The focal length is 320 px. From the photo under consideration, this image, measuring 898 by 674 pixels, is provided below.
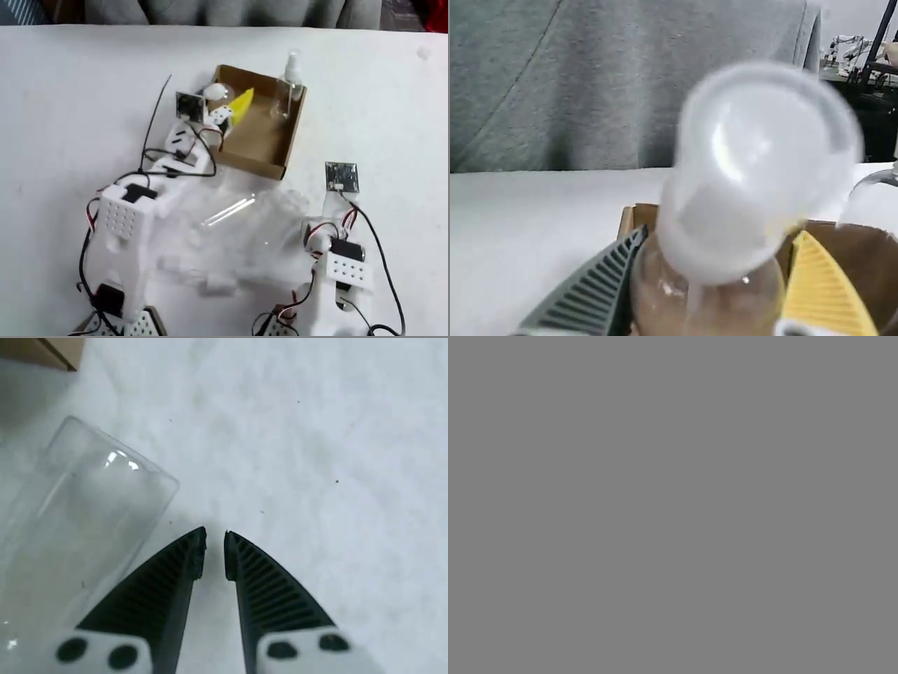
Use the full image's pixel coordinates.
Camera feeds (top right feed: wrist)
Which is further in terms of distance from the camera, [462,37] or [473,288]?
[462,37]

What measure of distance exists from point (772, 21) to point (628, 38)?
14.7 cm

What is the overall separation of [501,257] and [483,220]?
0.127 feet

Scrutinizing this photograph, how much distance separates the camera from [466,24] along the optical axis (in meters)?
0.218

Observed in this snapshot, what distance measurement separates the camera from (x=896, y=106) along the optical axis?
1.263 metres

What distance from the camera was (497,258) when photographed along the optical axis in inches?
7.50

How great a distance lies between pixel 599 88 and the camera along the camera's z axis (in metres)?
0.261

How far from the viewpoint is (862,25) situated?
260.7 centimetres

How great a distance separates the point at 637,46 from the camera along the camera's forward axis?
259mm

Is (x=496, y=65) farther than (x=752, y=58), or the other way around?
(x=752, y=58)

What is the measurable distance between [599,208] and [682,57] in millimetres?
151

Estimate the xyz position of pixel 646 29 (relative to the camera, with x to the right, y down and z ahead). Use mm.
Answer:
(-22, -113, 256)

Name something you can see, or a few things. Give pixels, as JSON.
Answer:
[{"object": "clear bottle", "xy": [751, 196]}]

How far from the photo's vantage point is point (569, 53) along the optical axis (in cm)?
24.4

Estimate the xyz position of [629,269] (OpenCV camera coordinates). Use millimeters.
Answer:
(-14, 32, 101)

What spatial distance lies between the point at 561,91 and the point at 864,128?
136.0cm

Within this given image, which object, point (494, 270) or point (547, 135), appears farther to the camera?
point (547, 135)

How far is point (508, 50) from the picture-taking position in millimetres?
232
